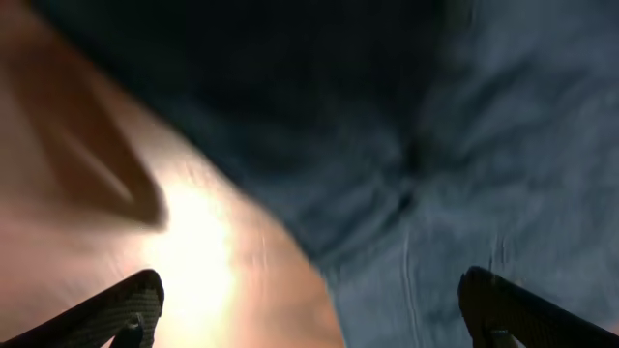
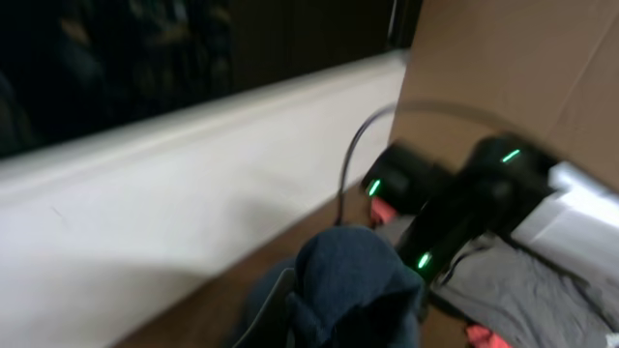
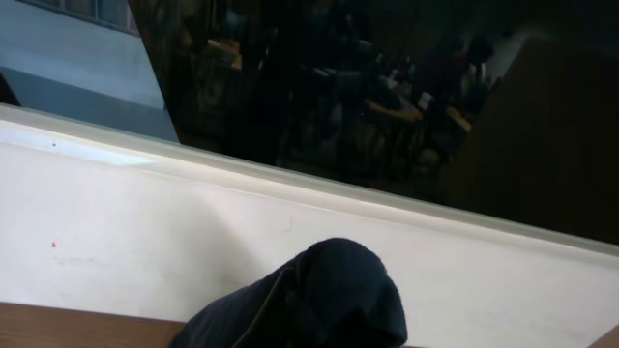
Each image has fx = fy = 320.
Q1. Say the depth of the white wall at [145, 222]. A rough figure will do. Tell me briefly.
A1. Maybe 20 in.

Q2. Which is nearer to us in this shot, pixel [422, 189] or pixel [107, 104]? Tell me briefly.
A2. pixel [107, 104]

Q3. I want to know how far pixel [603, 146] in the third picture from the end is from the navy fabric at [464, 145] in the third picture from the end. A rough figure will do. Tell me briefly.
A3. Close to 4 in.

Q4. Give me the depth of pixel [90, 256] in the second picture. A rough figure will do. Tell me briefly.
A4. Looks like 18 in.

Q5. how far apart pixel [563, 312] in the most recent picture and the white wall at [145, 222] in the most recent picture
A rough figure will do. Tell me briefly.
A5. It comes to 36 in.

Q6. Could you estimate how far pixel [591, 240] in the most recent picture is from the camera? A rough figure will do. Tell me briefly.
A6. It's roughly 26 in from the lens.

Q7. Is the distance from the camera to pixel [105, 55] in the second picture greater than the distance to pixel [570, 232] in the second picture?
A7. yes

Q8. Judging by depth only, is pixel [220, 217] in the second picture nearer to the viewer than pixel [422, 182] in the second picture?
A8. no

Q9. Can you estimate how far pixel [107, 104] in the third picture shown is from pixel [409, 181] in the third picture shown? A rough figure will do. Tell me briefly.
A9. About 19 in.

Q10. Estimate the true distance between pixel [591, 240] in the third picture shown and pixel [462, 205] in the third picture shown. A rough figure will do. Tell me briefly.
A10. Best guess: 13 in.

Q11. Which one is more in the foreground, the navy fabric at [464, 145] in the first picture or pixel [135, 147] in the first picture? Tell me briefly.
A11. Pixel [135, 147] in the first picture is in front.

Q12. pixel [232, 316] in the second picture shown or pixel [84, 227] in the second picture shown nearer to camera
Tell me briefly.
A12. Pixel [84, 227] in the second picture shown sits closer.

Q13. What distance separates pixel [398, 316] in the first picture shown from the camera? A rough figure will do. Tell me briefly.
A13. Pixel [398, 316] in the first picture shown sits about 7 in away.

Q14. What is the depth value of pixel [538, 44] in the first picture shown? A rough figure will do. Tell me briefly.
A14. Roughly 5 in from the viewpoint.

